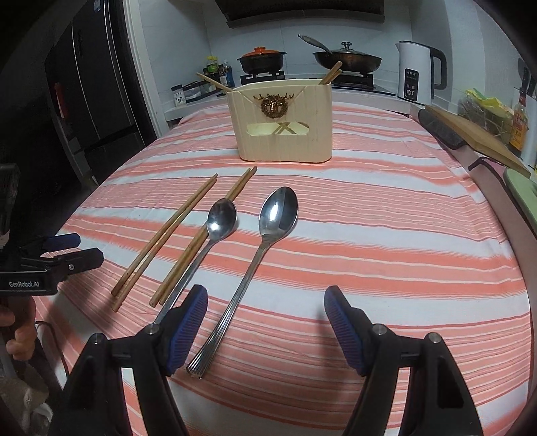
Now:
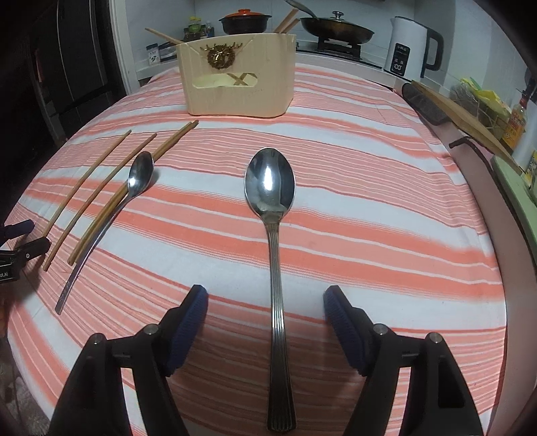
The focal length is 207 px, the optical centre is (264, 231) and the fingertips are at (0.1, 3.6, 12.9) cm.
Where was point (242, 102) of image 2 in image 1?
[295, 149]
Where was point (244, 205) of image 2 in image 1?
[325, 245]
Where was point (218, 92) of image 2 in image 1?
[272, 139]
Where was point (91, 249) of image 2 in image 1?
[180, 291]
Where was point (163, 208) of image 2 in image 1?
[253, 252]
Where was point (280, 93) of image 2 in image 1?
[327, 139]
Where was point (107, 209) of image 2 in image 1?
[189, 253]
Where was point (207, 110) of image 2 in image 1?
[261, 156]
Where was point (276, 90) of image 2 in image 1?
[325, 138]
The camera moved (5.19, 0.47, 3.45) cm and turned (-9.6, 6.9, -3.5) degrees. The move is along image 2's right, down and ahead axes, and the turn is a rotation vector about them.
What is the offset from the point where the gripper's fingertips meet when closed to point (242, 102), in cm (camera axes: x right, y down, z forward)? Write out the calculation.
Match in image 1: (295, 149)
Lens distortion: too large to triangulate
Depth by eye: about 24.0 cm
Right of the camera: about -3.0 cm
Down from the camera: about -17.6 cm
Offset = (right, down, depth) - fingertips = (-3.0, -17.6, 24.0) - (0.1, 3.6, 12.9) = (-3.1, -21.2, 11.1) cm
If I closed now, would that point be between the fingertips? no
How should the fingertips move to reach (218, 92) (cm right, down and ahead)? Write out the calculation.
Match in image 1: (272, 139)
Lens distortion: too large to triangulate
Depth by eye: about 23.3 cm
Right of the camera: about -6.3 cm
Down from the camera: about -19.4 cm
Offset = (right, down, depth) - fingertips = (-6.3, -19.4, 23.3) - (0.1, 3.6, 12.9) = (-6.4, -23.0, 10.4) cm
If I closed now, would that point be between the fingertips? no
